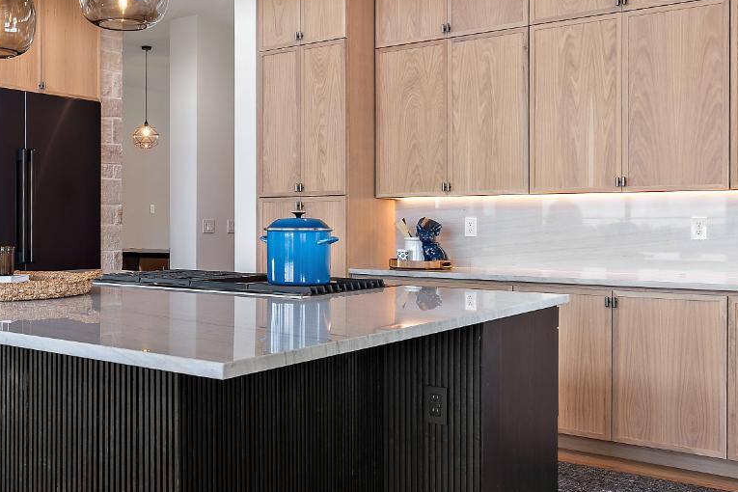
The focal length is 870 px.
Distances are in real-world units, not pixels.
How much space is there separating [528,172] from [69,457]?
3.26 metres

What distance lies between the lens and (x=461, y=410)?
248cm

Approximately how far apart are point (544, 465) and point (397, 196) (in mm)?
2382

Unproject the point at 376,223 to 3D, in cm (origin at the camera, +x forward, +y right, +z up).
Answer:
(515, 2, 13)

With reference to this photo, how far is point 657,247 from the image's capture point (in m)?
4.73

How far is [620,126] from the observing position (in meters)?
4.53

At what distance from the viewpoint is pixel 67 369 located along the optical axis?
6.47ft

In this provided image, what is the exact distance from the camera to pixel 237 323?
74.1 inches

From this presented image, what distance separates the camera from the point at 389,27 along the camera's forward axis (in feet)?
16.6

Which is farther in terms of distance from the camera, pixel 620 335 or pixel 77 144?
pixel 77 144

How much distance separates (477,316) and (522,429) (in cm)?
67

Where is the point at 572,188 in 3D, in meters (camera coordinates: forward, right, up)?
(4.65, 0.96, 0.29)

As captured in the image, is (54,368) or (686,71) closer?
(54,368)

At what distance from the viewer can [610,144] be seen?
4562 mm

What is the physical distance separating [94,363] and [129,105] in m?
8.02

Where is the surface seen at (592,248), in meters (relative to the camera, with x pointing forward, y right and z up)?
(4.86, 1.10, -0.01)

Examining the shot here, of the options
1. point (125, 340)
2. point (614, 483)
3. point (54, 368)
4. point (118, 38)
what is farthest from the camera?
point (118, 38)

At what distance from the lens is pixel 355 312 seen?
7.08 feet

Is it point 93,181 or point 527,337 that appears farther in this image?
point 93,181

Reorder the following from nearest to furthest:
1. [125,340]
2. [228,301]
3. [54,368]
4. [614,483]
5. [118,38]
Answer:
[125,340] → [54,368] → [228,301] → [614,483] → [118,38]

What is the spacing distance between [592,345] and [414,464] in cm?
199

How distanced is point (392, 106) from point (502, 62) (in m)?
0.64

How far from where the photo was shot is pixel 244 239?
532 centimetres
